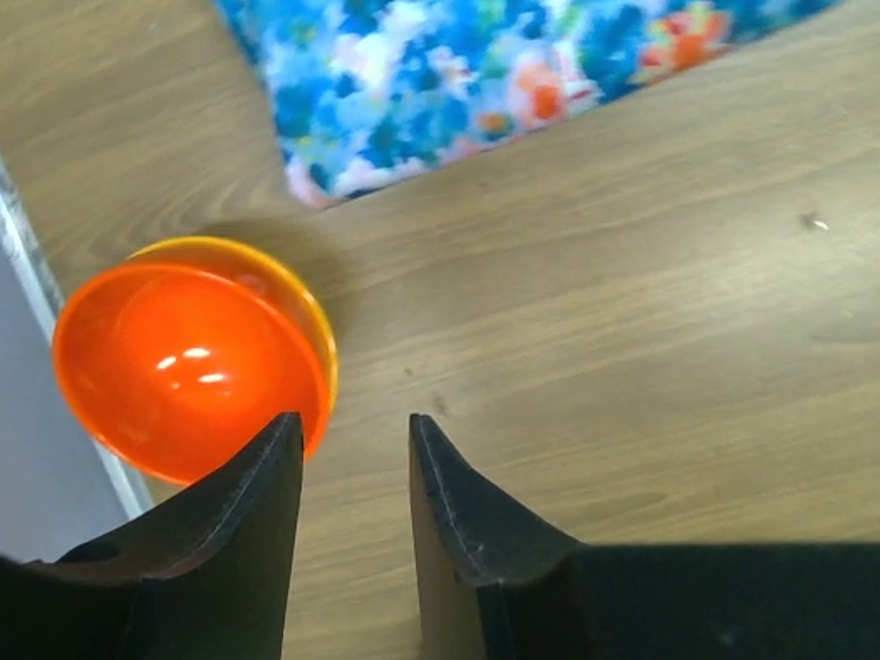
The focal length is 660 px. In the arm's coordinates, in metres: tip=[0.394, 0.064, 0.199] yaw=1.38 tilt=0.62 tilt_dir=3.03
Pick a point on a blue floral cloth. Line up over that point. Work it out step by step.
Blue floral cloth: at (545, 51)
Going straight down, the gripper lands at: (391, 288)
Gap right in the picture ≈ 0.060 m
Gap up in the picture ≈ 0.100 m
Picture right, in the arm's axes = (cos(yaw), sin(yaw)) = (cos(1.38), sin(1.38)) = (0.190, 0.982)
Picture up, in the arm's axes = (-sin(yaw), cos(yaw)) = (-0.982, 0.190)
Move = gap right · picture right + gap up · picture up = 0.060 · (0.190, 0.982) + 0.100 · (-0.982, 0.190) = (-0.087, 0.078) m
Target = tip + move = (0.394, 0.064) + (-0.087, 0.078) = (0.307, 0.142) m
Distance to move = √((-0.087)² + 0.078²) = 0.117 m
Lined up to begin with (within 0.02 m)? 0.117 ≥ 0.02, so no
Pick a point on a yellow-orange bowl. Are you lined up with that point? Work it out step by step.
Yellow-orange bowl: at (315, 310)
Going straight down, the gripper lands at: (391, 288)
Gap right in the picture ≈ -0.030 m
Gap up in the picture ≈ -0.001 m
Picture right, in the arm's axes = (cos(yaw), sin(yaw)) = (cos(1.38), sin(1.38)) = (0.190, 0.982)
Picture up, in the arm's axes = (-sin(yaw), cos(yaw)) = (-0.982, 0.190)
Move = gap right · picture right + gap up · picture up = -0.030 · (0.190, 0.982) + (-0.001) · (-0.982, 0.190) = (-0.005, -0.030) m
Target = tip + move = (0.394, 0.064) + (-0.005, -0.030) = (0.389, 0.034) m
Distance to move = √((-0.005)² + (-0.030)²) = 0.030 m
Lined up (within 0.02 m)? 0.030 ≥ 0.02, so no
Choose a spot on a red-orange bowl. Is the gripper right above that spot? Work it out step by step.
Red-orange bowl: at (176, 369)
Going straight down, the gripper lands at: (391, 288)
Gap right in the picture ≈ -0.088 m
Gap up in the picture ≈ -0.023 m
Picture right, in the arm's axes = (cos(yaw), sin(yaw)) = (cos(1.38), sin(1.38)) = (0.190, 0.982)
Picture up, in the arm's axes = (-sin(yaw), cos(yaw)) = (-0.982, 0.190)
Move = gap right · picture right + gap up · picture up = -0.088 · (0.190, 0.982) + (-0.023) · (-0.982, 0.190) = (0.006, -0.091) m
Target = tip + move = (0.394, 0.064) + (0.006, -0.091) = (0.400, -0.027) m
Distance to move = √(0.006² + (-0.091)²) = 0.091 m
Lined up (within 0.02 m)? 0.091 ≥ 0.02, so no
